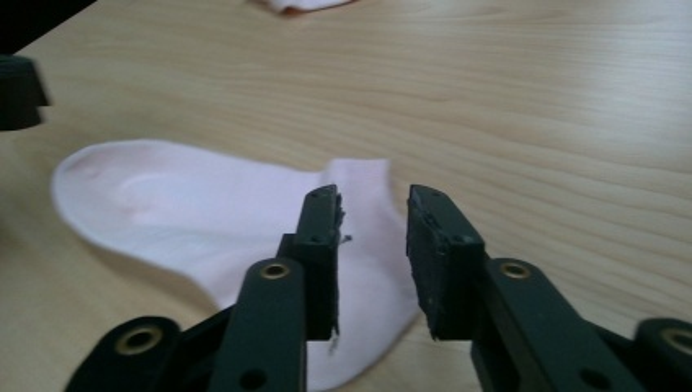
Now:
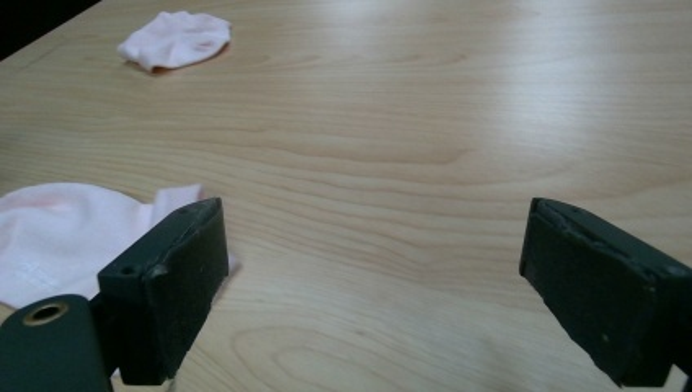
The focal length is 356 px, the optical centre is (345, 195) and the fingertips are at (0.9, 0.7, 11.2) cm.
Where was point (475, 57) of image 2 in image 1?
out of view
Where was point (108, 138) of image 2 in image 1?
[241, 87]
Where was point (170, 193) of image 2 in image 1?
[350, 165]
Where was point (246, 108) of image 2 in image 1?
[413, 68]
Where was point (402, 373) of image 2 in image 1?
out of view
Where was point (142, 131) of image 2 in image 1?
[282, 83]
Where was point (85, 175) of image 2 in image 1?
[222, 130]
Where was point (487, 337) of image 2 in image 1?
out of view
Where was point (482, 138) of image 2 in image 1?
out of view
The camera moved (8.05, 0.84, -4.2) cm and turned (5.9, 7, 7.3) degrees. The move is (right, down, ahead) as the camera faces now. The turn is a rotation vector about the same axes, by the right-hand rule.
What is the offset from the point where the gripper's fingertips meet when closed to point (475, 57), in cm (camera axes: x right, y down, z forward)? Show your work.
In image 1: out of view, so can't triangulate
Depth ≈ 25.0 cm
Right of the camera = (x - centre x) * depth / focal length = (475 - 345) * 25.0 / 356 = 9.1 cm
Down from the camera = (y - centre y) * depth / focal length = (57 - 195) * 25.0 / 356 = -9.7 cm
Offset = (right, down, depth) - fingertips = (9.1, -9.7, 25.0) - (0.9, 0.7, 11.2) = (8.2, -10.4, 13.8) cm
If I closed now, would that point be between the fingertips? no
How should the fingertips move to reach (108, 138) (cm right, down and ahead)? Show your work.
In image 1: (241, 87)
Lens distortion: small
Corrected for the turn = (241, 87) rotated by (-5.9, -7, -7.3) degrees = (184, 139)
Disparity in x = 184 - 108 = 76 px
Pixels from centre = 184 - 345 = -161 px
Depth = (focal length * move right - pixels from centre * move ahead) / disparity = (356 * 8.05 - (-161) * (-4.2)) / 76 = (2865.8 - 676.2) / 76 = 2189.6 / 76 = 28.8 cm
Right of the camera ≈ -19.4 cm
Down from the camera ≈ -4.7 cm
Offset = (right, down, depth) - fingertips = (-19.4, -4.7, 28.8) - (0.9, 0.7, 11.2) = (-20.3, -5.4, 17.6) cm
If I closed now, would that point be between the fingertips? no
